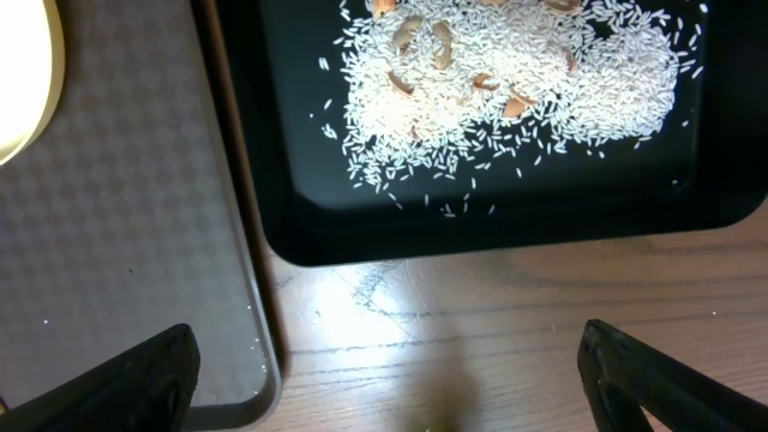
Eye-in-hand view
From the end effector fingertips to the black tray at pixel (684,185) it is 24.3 centimeters.
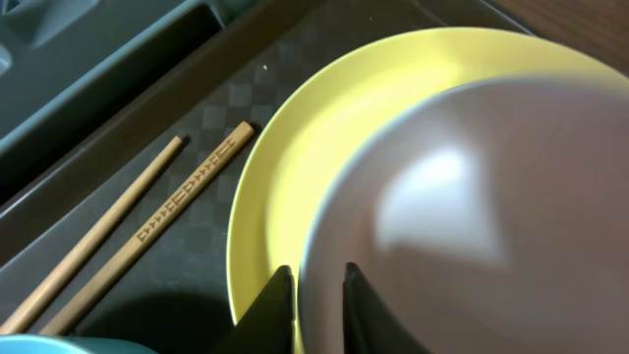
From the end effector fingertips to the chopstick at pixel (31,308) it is 13.9 centimeters.
